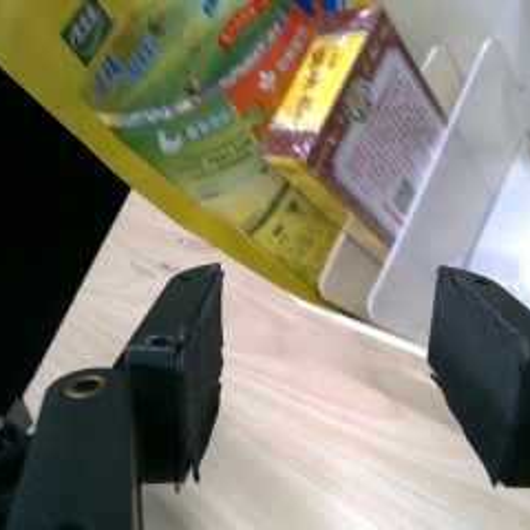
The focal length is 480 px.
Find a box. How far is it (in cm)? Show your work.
Location: (356, 126)
Opposite edges: (320, 205), (403, 45)
Size in pixels = √((403 - 320)² + (205 - 45)²) = 180 px
Actual size ≈ 6.1 cm
Depth = focal length × actual size / size in pixels = 480 × 6.1 / 180 = 16.3 cm
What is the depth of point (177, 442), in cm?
7.3
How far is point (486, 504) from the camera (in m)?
0.188
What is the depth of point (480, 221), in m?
0.228
